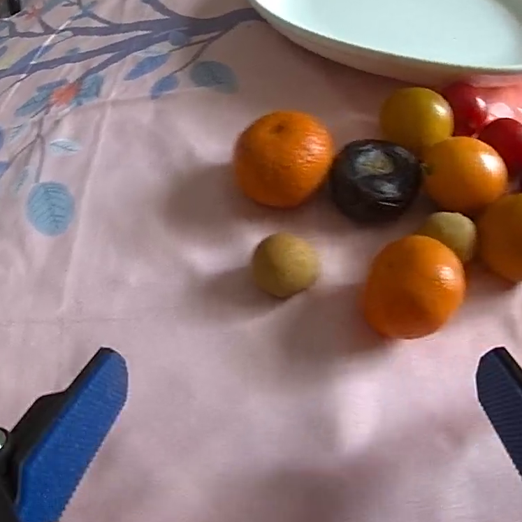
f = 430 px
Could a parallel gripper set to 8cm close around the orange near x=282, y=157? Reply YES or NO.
YES.
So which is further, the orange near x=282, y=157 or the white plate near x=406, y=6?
The white plate.
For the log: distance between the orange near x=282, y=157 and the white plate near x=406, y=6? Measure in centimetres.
Approx. 20.7cm.
